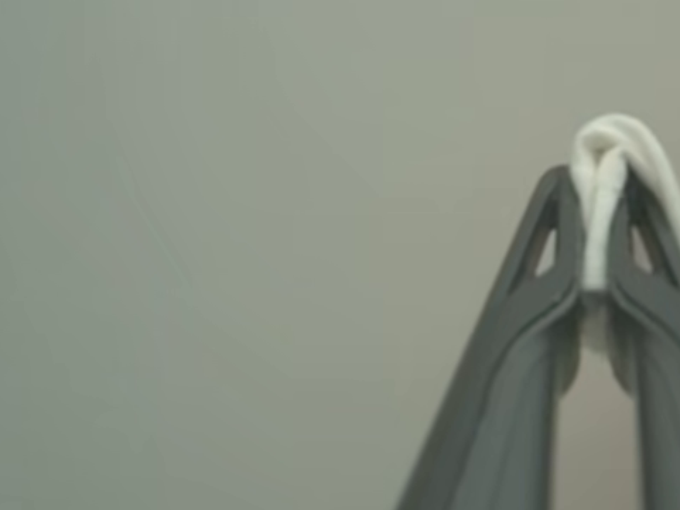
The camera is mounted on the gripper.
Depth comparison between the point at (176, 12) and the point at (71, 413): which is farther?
point at (71, 413)
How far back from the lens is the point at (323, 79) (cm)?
31.6
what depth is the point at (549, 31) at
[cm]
32.4
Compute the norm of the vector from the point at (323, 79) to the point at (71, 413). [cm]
19.6
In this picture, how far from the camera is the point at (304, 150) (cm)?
33.0
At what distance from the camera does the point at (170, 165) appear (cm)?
33.4
